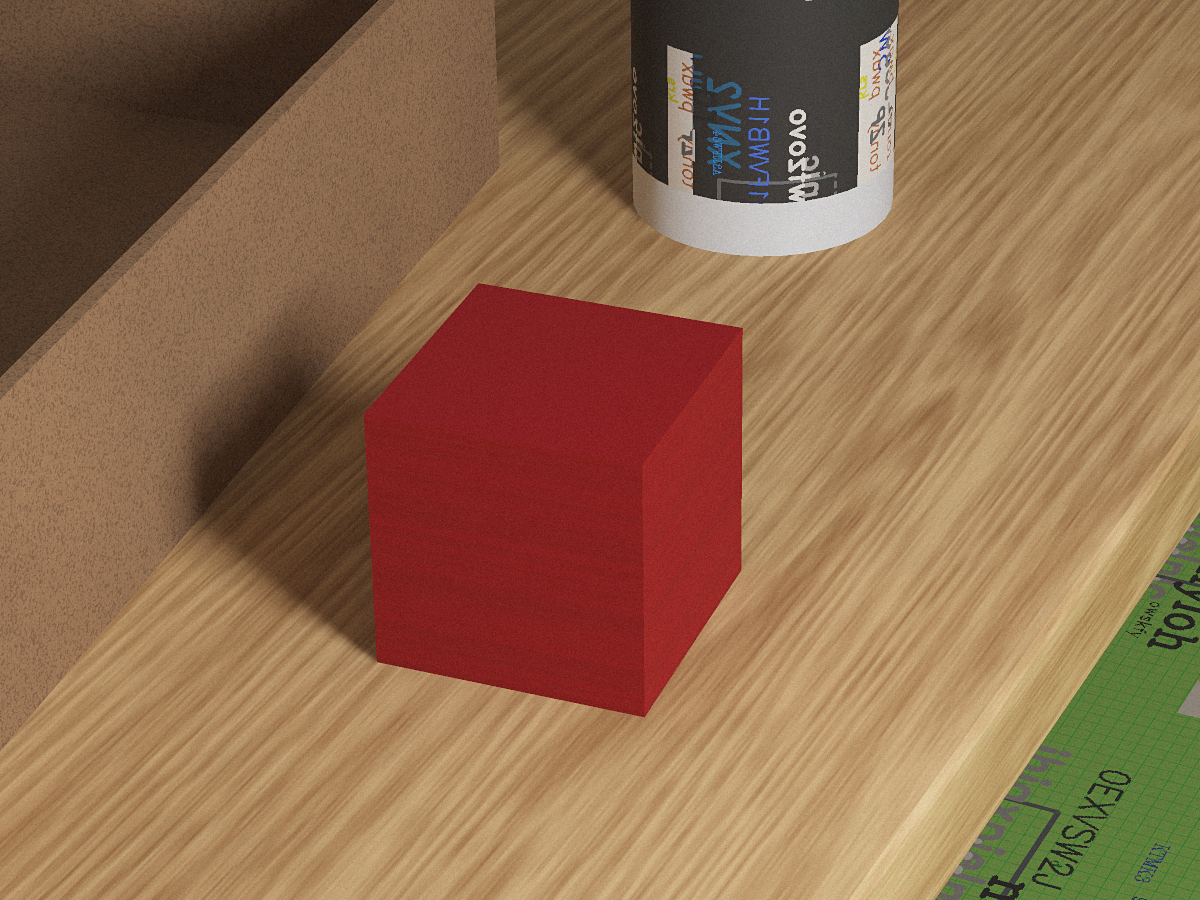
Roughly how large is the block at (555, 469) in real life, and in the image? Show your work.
True span ≈ 8.6 cm
Edge pixels: (518, 690), (584, 301)
Span in the image = √((584 − 518)² + (690 − 301)²) = 395 px
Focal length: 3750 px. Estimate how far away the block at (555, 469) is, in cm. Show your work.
Distance = focal length × true span ÷ span in the image = 3750 × 8.6 ÷ 395 = 81.6 cm
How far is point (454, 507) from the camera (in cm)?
77.0
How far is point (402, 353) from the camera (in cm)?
91.5
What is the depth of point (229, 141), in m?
1.01
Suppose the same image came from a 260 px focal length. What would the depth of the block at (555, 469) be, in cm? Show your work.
Distance = focal length × true span ÷ span in the image = 260 × 8.6 ÷ 395 = 5.7 cm
